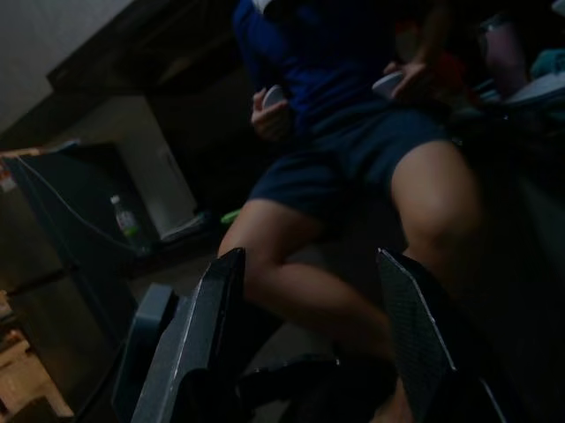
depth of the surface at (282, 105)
81.1 cm
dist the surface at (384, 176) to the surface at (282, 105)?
29.4 cm
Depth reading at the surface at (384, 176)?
66.7 cm
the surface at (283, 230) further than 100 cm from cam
No
